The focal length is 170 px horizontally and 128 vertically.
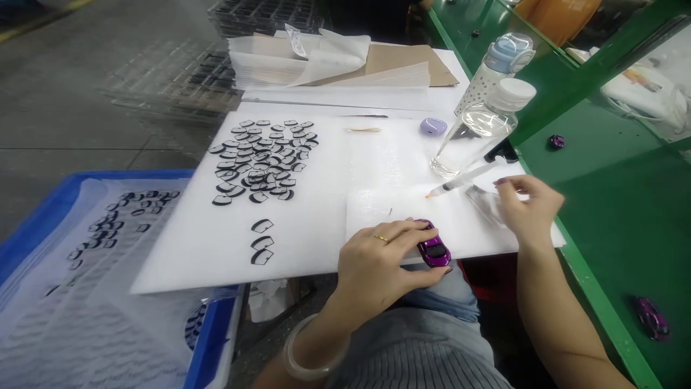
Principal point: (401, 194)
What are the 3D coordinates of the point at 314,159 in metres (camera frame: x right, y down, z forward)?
(-0.149, -0.079, 0.295)

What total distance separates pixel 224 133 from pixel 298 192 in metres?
0.205

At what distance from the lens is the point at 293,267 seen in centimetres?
21.6

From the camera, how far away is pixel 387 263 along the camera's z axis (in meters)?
0.150

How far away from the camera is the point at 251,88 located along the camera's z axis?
373mm

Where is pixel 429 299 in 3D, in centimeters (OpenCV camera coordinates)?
(5.7, 27.9, 34.3)

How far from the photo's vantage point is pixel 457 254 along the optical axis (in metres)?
0.260

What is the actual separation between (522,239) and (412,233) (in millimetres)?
151

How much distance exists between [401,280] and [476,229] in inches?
7.05

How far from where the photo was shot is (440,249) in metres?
0.199

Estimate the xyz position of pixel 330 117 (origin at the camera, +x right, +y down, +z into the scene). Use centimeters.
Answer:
(-14.8, -21.1, 35.5)

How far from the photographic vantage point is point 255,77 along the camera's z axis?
0.373 m

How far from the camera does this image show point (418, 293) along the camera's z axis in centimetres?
34.7

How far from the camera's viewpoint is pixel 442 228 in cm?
27.8

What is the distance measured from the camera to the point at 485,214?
0.289 metres

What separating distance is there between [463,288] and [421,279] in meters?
0.291
